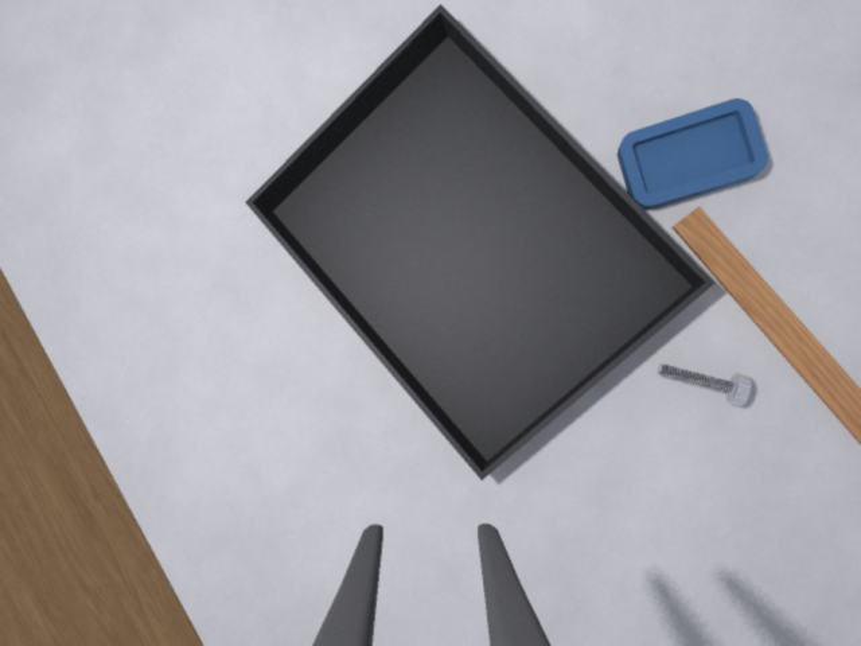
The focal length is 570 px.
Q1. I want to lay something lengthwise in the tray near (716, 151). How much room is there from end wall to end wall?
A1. ~65 mm

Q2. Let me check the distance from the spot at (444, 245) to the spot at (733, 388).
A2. ~203 mm

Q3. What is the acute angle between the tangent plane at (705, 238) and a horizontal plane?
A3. ~0 deg

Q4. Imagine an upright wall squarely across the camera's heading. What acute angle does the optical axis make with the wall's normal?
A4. ~79 deg

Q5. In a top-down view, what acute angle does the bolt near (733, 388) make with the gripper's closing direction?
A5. ~15 deg

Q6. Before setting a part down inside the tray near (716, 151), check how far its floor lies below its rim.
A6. ~8 mm

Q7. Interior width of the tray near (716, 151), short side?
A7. ~34 mm

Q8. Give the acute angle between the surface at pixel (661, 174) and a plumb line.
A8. ~90 deg

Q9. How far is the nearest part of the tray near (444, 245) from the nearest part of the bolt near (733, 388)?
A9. ~19 mm

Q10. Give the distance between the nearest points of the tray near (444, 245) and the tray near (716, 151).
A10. ~6 mm

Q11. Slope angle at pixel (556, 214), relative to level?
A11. ~0 deg

